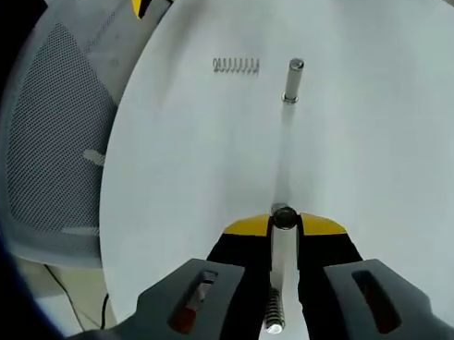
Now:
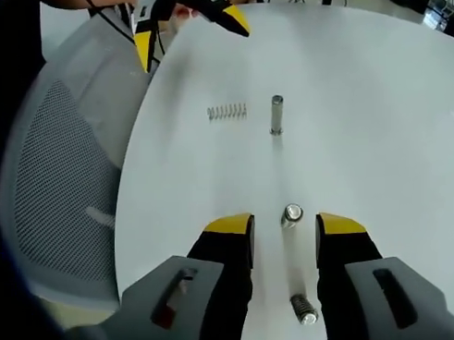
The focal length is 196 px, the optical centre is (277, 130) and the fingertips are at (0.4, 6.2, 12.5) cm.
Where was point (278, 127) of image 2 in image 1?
[293, 95]
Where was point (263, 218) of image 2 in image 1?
[258, 198]
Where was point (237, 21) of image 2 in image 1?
out of view
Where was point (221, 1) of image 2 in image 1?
out of view
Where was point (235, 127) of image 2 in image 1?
[243, 85]
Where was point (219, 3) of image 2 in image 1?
out of view
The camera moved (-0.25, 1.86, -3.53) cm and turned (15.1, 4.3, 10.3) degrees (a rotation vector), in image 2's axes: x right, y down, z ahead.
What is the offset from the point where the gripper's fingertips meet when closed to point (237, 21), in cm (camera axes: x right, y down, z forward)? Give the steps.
In image 1: out of view, so can't triangulate
Depth: about 20.4 cm
Right of the camera: about -4.8 cm
Down from the camera: about -13.0 cm
Offset = (right, down, depth) - fingertips = (-4.8, -13.0, 20.4) - (0.4, 6.2, 12.5) = (-5.2, -19.2, 7.9) cm
If I closed now, would that point be between the fingertips? no
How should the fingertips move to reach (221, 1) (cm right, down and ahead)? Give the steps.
In image 1: out of view, so can't triangulate
Depth: about 20.1 cm
Right of the camera: about -7.1 cm
Down from the camera: about -16.4 cm
Offset = (right, down, depth) - fingertips = (-7.1, -16.4, 20.1) - (0.4, 6.2, 12.5) = (-7.5, -22.6, 7.6) cm
If I closed now, would that point be between the fingertips? no
